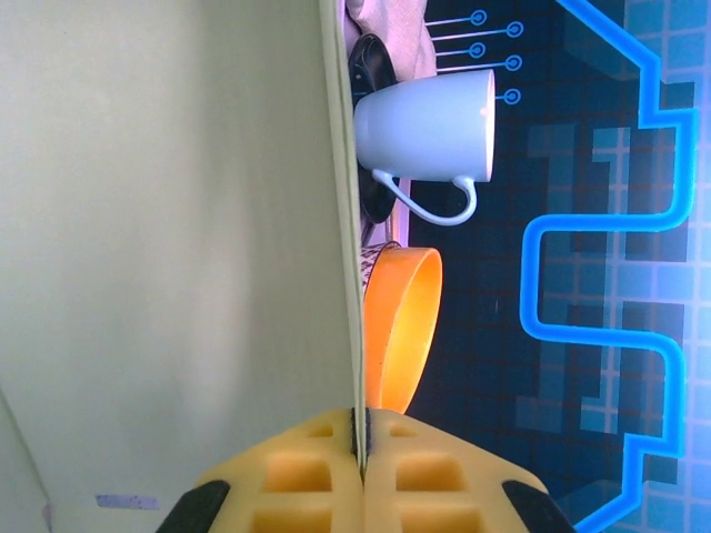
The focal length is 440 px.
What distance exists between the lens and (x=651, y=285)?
425mm

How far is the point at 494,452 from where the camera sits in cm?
47.0

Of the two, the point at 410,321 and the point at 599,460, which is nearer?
the point at 410,321

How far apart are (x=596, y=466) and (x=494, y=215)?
278 mm

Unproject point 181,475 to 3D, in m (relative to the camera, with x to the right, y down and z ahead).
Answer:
(-0.051, 0.060, 0.126)

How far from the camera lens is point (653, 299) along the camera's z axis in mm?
424

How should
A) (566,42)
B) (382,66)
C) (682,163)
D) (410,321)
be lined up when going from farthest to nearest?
(566,42), (682,163), (382,66), (410,321)

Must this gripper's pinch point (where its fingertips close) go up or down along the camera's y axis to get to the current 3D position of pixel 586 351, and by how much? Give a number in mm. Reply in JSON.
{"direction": "down", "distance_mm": 48}

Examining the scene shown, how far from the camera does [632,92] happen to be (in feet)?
1.417

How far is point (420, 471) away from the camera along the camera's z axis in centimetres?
7.0

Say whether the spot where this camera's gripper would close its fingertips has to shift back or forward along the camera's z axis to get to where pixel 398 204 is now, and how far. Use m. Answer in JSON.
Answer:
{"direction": "forward", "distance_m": 0.381}

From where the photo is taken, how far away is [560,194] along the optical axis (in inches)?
17.86

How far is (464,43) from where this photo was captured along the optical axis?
1.594 feet

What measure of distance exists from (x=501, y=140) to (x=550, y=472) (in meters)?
0.357

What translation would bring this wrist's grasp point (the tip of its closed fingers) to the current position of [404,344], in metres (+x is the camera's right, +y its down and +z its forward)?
(0.032, 0.017, 0.212)

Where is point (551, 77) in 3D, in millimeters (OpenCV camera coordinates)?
(206, -205, 457)

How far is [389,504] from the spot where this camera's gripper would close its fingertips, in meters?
0.037

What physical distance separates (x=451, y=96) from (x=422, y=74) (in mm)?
169

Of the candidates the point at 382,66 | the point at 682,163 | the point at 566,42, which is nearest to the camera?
the point at 382,66

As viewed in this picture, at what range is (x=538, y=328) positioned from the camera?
45.9cm

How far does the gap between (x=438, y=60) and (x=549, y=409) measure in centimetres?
40.3

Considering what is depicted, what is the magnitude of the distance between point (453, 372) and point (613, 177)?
26.3 centimetres

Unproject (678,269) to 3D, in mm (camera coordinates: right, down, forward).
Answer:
(312, -2, 418)

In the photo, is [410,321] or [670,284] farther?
[670,284]

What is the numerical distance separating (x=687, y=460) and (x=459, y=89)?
409 mm

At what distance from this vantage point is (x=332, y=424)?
0.267 feet

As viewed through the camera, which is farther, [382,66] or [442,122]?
[382,66]
